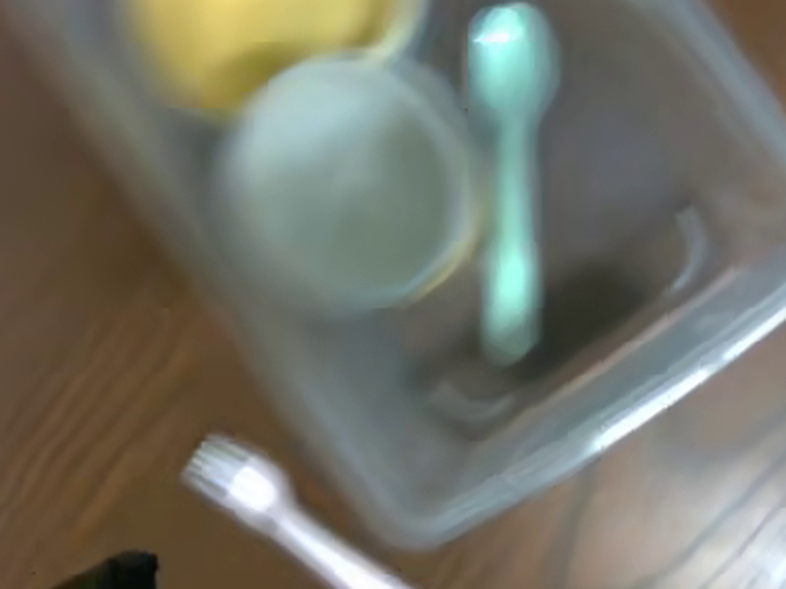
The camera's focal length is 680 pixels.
Query: Compared to the pale round cup @ x=348, y=180, is the white fork @ x=312, y=546 down or up on screen?
Result: down
Query: Is the measured width of the pale round cup @ x=348, y=180 above 17 centimeters?
Result: no
Query: Relative to the pale round cup @ x=348, y=180, is the white fork @ x=312, y=546 closer to or farther from the camera?
Result: farther
